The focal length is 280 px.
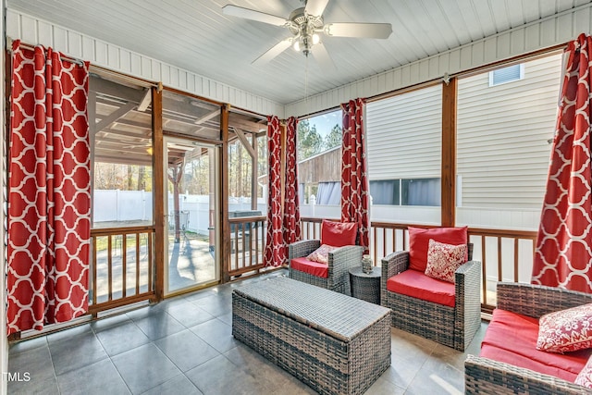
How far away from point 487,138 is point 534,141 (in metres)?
0.55

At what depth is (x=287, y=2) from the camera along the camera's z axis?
2.31m

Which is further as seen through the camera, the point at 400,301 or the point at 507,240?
the point at 507,240

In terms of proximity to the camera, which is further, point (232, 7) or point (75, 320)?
point (75, 320)

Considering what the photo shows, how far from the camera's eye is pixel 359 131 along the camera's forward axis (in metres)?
3.70

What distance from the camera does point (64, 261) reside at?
2.54m

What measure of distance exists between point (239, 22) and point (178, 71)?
127 cm

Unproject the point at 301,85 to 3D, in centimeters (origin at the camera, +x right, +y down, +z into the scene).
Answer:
(7, -162, 403)

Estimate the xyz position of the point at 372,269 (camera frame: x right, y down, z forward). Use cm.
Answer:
(91, 86, 333)

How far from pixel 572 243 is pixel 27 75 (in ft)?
15.9

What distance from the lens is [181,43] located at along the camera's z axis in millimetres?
2914

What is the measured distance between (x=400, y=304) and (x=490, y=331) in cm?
91

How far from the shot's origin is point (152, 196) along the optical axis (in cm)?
331

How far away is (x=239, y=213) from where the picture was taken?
428 cm

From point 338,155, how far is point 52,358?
424 cm

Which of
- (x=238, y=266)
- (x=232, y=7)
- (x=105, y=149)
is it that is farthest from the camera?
(x=238, y=266)

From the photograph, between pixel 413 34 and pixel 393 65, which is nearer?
pixel 413 34

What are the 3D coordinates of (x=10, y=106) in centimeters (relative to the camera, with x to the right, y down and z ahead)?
(-243, -77, 236)

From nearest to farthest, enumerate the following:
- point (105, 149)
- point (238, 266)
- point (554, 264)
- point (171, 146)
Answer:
point (554, 264)
point (105, 149)
point (171, 146)
point (238, 266)

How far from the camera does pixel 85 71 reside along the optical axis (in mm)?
2697

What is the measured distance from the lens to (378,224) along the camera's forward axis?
3.75 metres

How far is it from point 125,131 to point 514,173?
5.19 m

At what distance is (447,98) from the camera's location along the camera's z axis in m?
3.11
